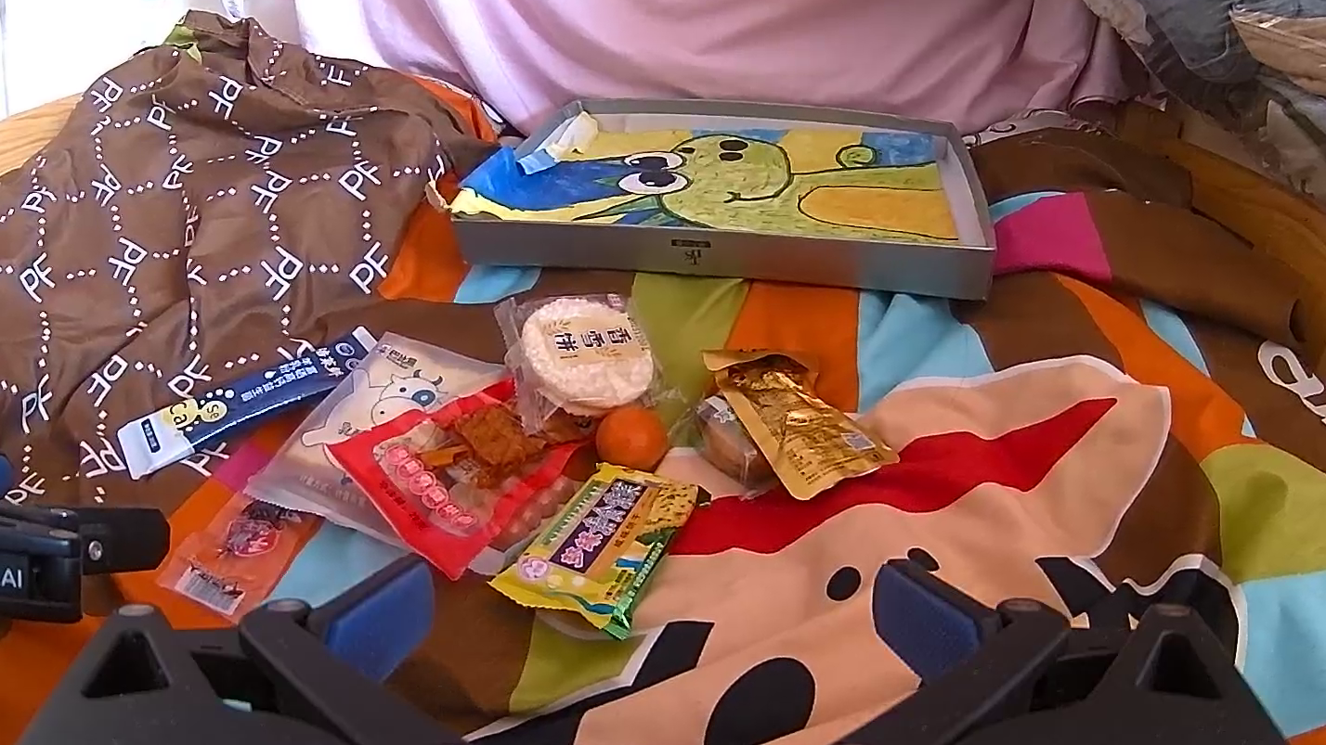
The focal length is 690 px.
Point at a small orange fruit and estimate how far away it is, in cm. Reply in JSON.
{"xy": [633, 437], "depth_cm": 34.7}
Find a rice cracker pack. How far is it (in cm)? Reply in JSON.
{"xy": [587, 358], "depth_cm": 36.5}
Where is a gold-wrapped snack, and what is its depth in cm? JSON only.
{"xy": [796, 428], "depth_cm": 32.8}
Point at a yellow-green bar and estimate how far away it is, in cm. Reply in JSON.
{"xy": [596, 553], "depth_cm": 27.9}
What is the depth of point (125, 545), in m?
0.150
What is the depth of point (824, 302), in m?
0.403
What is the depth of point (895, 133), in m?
0.559
